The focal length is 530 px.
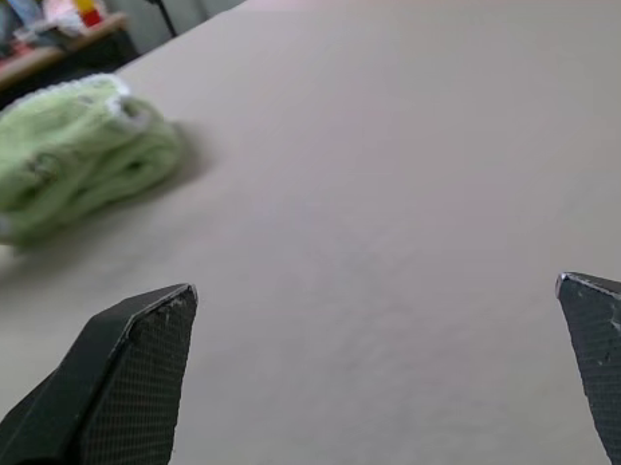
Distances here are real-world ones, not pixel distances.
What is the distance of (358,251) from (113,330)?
0.213 m

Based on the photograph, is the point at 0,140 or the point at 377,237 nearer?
the point at 377,237

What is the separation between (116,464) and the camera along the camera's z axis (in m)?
0.065

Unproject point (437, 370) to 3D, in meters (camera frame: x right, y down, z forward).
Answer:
(0.050, 0.055, 0.204)

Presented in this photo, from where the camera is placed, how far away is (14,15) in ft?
4.480

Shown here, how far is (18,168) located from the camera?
0.380 meters

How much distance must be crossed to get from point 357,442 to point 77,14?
137.0cm

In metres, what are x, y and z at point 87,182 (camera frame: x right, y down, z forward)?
(-0.167, -0.037, 0.406)

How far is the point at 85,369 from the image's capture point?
0.217ft

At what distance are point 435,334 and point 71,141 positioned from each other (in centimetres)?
30.2

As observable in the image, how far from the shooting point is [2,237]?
390 millimetres

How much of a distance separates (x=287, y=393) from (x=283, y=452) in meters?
0.027

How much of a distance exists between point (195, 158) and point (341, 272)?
21.8 centimetres

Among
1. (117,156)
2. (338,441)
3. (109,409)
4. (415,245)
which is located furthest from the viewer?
(117,156)

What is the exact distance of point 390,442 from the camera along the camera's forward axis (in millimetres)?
186

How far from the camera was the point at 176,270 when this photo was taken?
0.315m

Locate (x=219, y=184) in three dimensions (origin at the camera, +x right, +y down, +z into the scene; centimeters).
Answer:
(-6.6, -3.5, 39.2)

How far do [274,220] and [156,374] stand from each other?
24.9cm

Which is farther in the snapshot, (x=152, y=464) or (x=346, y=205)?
(x=346, y=205)

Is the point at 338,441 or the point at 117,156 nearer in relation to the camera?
the point at 338,441

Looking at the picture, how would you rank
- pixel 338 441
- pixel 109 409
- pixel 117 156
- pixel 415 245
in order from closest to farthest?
1. pixel 109 409
2. pixel 338 441
3. pixel 415 245
4. pixel 117 156

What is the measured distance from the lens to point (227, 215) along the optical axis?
1.152 feet

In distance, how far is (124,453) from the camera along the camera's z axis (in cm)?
6.7
